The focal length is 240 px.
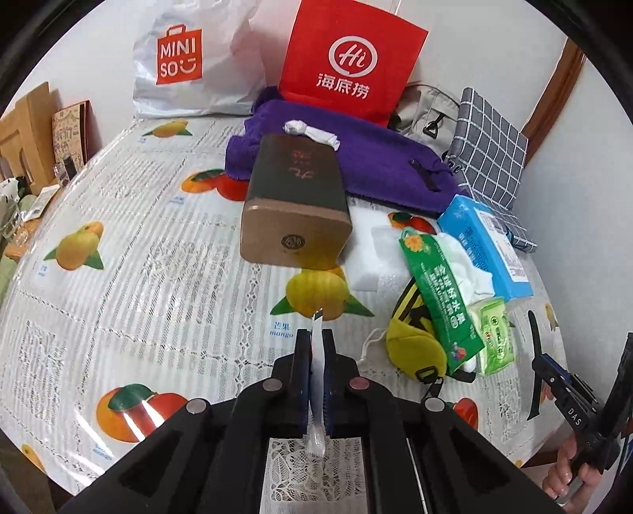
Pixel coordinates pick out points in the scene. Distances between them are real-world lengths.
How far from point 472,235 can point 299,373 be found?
0.916 feet

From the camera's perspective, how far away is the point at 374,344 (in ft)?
0.62

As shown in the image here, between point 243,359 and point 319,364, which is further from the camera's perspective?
point 243,359

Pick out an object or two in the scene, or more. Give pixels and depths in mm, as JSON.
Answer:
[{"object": "yellow fabric eye mask", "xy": [412, 348], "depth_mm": 163}, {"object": "fruit-print tablecloth", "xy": [158, 257], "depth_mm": 179}]

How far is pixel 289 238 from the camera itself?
18.0cm

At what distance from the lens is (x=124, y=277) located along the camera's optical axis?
15.9 cm

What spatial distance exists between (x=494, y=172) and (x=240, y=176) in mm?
533

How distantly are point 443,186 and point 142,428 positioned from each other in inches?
19.87

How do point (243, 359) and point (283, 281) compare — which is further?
point (283, 281)

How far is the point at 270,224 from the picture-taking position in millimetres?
167

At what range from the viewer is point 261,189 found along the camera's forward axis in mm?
164

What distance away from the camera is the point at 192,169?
0.25 m

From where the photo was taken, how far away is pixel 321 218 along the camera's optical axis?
16.6 centimetres

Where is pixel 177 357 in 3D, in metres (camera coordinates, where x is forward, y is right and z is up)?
(0.143, -0.093, -0.057)

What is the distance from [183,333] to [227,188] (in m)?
0.16

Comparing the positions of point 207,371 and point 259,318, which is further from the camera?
point 259,318

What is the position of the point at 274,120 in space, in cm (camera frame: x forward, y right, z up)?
(31.0, -5.7, 23.3)

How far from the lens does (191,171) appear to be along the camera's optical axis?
245 millimetres
